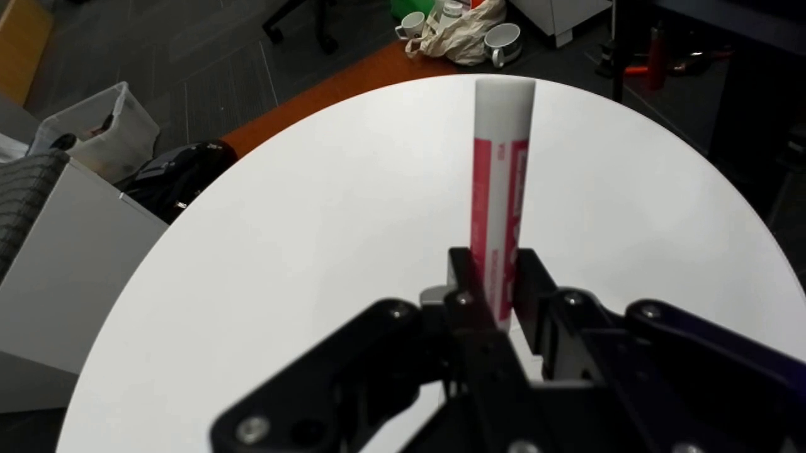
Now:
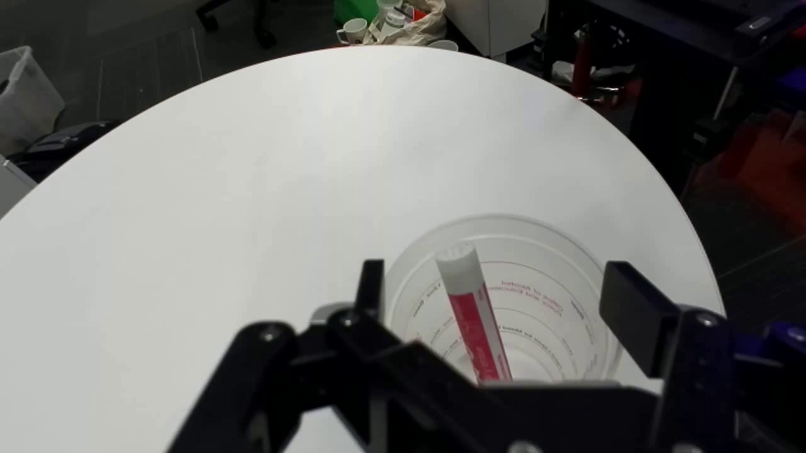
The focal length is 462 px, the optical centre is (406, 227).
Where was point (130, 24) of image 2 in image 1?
[206, 45]
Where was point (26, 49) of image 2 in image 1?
[123, 84]
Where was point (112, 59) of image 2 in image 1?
[194, 81]
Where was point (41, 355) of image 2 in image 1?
[182, 395]
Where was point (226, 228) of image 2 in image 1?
[319, 274]
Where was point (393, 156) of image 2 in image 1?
[466, 194]
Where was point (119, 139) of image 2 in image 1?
[218, 190]
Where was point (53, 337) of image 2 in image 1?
[189, 379]
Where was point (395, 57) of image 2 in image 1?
[460, 87]
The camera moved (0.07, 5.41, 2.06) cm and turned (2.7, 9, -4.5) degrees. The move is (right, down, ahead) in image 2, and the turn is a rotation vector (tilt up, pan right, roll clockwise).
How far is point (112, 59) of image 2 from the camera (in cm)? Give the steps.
Same point in image 1: (194, 81)
Lens distortion: small
With the camera's turn undone = (194, 81) rotated by (-2.7, -9, 4.5) degrees = (115, 73)
Parallax in y = 73 - 59 = 14 px
Pixels from centre = 73 - 227 = -154 px
Depth = (focal length · move down - pixels from centre · move ahead) / parallax = (462 · 5.41 - (-154) · 2.06) / 14 = (2499.42 - (-317.24)) / 14 = 2816.66 / 14 = 201.2 cm
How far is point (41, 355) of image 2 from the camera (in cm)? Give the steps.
Same point in image 1: (182, 395)
Lens distortion: small
With the camera's turn undone = (182, 395) rotated by (-2.7, -9, 4.5) degrees = (63, 415)
Parallax in y = 415 - 355 = 60 px
Pixels from centre = 415 - 227 = 188 px
Depth = (focal length · move down - pixels from centre · move ahead) / parallax = (462 · 5.41 - 188 · 2.06) / 60 = (2499.42 - 387.28) / 60 = 2112.14 / 60 = 35.2 cm
